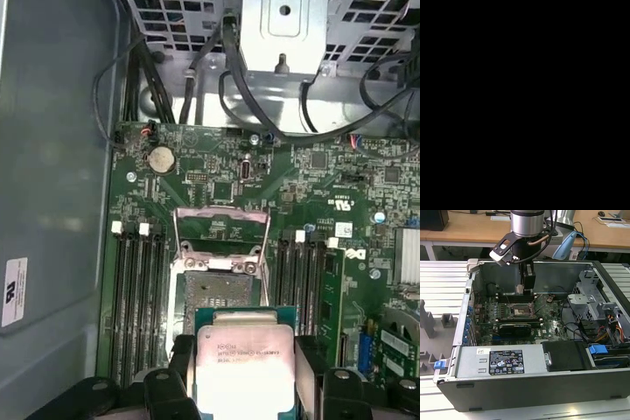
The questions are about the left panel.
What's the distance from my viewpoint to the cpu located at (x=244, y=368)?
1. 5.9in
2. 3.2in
1
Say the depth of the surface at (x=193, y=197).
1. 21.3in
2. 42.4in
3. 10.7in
3
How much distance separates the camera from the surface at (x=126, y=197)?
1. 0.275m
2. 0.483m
1
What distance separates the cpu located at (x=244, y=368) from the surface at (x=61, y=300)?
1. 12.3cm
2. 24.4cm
1
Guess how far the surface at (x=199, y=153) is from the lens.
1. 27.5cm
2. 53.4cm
1
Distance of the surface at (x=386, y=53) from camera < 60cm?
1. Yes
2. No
1
